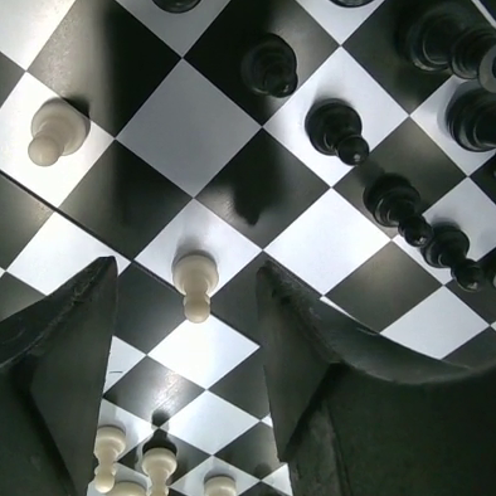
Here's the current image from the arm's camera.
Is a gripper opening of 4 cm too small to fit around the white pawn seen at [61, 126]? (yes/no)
no
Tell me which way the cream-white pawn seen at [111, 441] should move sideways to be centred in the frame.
right
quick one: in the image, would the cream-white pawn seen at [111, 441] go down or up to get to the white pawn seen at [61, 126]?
up
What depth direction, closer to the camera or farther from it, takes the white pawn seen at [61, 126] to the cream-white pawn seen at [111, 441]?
farther
